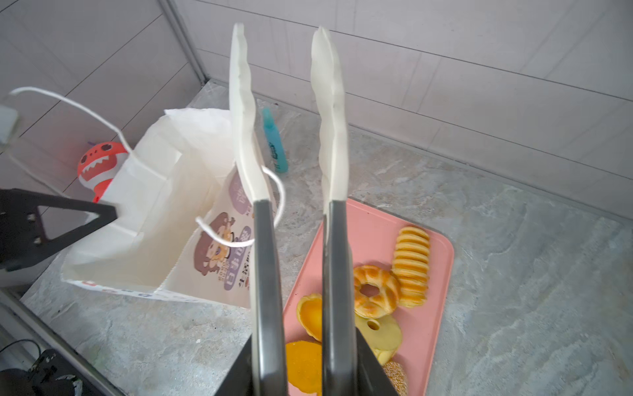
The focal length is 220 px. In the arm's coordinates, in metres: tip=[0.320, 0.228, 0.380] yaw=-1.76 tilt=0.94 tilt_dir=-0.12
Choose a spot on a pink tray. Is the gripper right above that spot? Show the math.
Pink tray: pixel (374, 227)
Where the gripper would land: (302, 341)
Offset right in the picture ~ 0.127 m
Offset up in the picture ~ 0.195 m
Picture right, in the arm's axes = (cos(yaw), sin(yaw)) = (cos(-1.76), sin(-1.76)) = (-0.188, -0.982)
Picture up, in the arm's axes = (-sin(yaw), cos(yaw)) = (0.982, -0.188)
Move = offset right * picture right + offset up * picture up = 0.127 * (-0.188, -0.982) + 0.195 * (0.982, -0.188) = (0.168, -0.161) m
Target = tip + move = (0.320, 0.228) + (0.168, -0.161) = (0.488, 0.067) m
Distance to move = sqrt(0.168**2 + (-0.161)**2) = 0.233 m
Lined up (within 0.02 m)? 0.233 >= 0.02, so no
